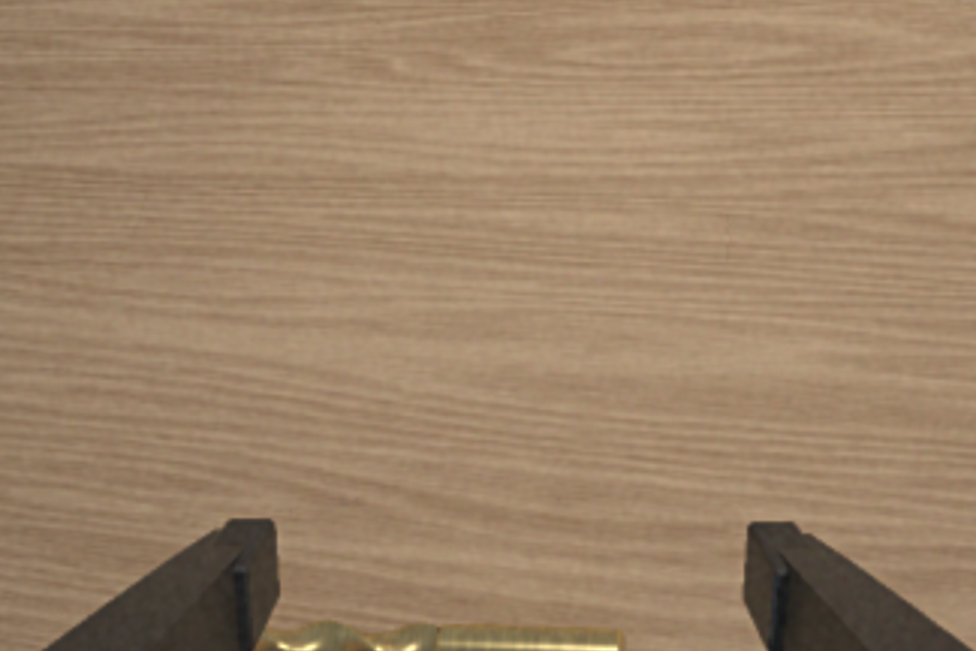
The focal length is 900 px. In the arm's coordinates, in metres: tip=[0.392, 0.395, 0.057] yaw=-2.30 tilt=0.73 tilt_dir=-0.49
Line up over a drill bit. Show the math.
Drill bit: pixel (459, 646)
Where the gripper would land if lowered straight down: (566, 616)
Error right in the image ≈ -0.020 m
Error up in the image ≈ -0.006 m
Image right, in the arm's axes = (cos(yaw), sin(yaw)) = (cos(-2.30), sin(-2.30)) = (-0.666, -0.746)
Image up, in the arm's axes = (-sin(yaw), cos(yaw)) = (0.746, -0.666)
Move = error right · image right + error up · image up = -0.020 · (-0.666, -0.746) + (-0.006) · (0.746, -0.666) = (0.009, 0.019) m
Goal = tip + move = (0.392, 0.395) + (0.009, 0.019) = (0.401, 0.414) m
Distance to move = √(0.009² + 0.019²) = 0.021 m
Already lined up (within 0.02 m)? 0.021 ≥ 0.02, so no
